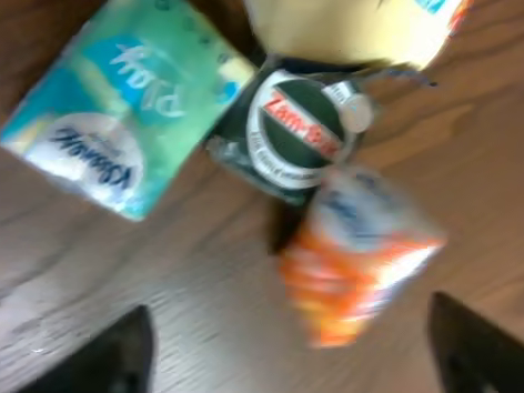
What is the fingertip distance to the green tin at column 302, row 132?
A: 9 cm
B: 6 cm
A: 9 cm
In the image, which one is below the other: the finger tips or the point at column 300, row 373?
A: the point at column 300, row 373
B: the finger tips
A: the point at column 300, row 373
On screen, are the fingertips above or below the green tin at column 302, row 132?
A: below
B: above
A: below
